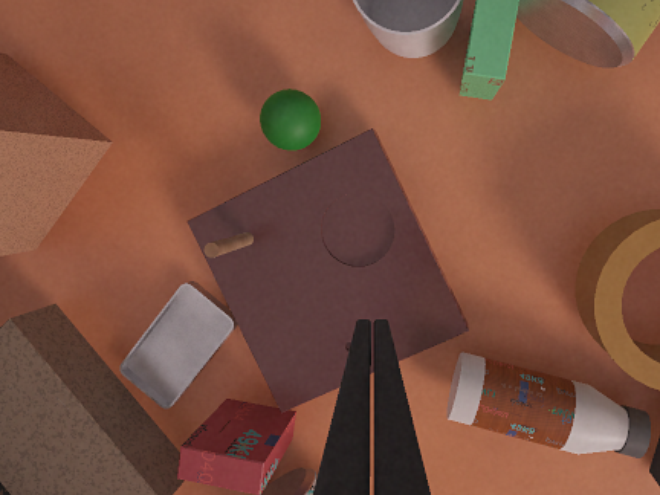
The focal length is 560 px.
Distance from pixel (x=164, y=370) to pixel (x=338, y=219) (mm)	177 mm
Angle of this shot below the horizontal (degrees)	76 degrees
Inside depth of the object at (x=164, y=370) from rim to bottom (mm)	8 mm
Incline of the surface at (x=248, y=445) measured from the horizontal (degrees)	90 degrees
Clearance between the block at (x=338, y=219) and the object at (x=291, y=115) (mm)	9 mm
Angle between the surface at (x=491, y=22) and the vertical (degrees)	90 degrees
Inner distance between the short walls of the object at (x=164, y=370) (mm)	83 mm
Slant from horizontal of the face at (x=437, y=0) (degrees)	0 degrees
